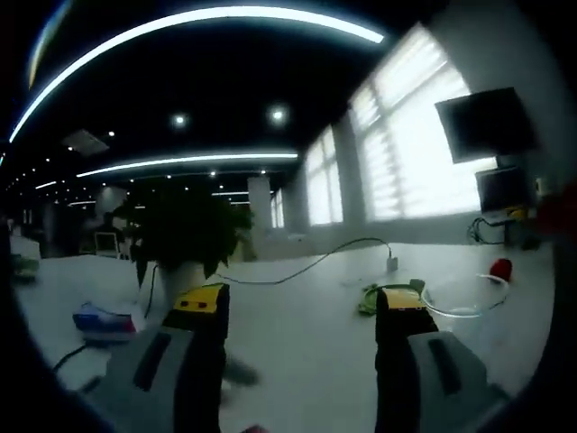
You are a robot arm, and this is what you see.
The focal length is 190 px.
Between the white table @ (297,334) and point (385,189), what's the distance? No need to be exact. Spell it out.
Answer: Two hundred four centimetres
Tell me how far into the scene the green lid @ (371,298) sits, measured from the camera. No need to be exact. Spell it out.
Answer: Thirty-nine centimetres
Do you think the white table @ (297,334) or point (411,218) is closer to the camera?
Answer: The white table @ (297,334)
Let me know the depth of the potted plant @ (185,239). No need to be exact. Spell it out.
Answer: Thirty-two centimetres
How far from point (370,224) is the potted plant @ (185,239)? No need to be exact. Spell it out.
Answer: Two hundred twenty-seven centimetres
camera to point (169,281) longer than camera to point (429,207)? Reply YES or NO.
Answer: NO
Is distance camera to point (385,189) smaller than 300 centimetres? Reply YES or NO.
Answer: YES
